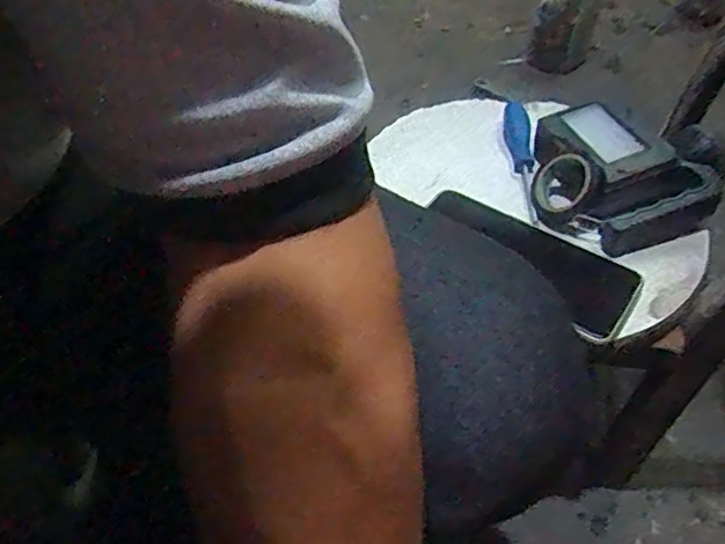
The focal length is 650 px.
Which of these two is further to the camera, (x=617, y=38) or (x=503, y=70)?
(x=503, y=70)

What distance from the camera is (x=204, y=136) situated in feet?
0.543

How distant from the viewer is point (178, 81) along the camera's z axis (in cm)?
15.5

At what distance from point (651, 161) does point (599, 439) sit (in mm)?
268

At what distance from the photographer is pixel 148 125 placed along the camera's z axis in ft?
0.533

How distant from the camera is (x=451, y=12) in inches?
49.42

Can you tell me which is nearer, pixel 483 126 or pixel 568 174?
pixel 568 174

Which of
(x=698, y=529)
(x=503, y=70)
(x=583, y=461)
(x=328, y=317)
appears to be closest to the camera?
(x=328, y=317)

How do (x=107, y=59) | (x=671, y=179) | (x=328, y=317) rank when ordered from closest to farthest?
1. (x=107, y=59)
2. (x=328, y=317)
3. (x=671, y=179)

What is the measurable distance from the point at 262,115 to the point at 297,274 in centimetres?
4.6

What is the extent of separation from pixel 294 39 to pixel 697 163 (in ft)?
1.384

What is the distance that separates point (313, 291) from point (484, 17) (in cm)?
113.1

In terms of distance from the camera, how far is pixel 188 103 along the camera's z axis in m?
0.159

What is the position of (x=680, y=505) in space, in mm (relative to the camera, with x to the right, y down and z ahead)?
(289, 212, 589)

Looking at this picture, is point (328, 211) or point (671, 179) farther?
point (671, 179)

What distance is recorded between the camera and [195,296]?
0.196 meters

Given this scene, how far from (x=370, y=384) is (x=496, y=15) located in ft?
3.643

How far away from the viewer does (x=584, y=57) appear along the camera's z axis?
1.103 meters

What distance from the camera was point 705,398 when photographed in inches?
25.39

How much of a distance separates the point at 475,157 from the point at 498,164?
0.115 ft

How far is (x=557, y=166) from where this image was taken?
1.703 ft

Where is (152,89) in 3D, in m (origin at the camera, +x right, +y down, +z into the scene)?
(-0.051, -0.044, 0.156)

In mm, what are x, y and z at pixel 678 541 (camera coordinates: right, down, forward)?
(277, 236, 568)
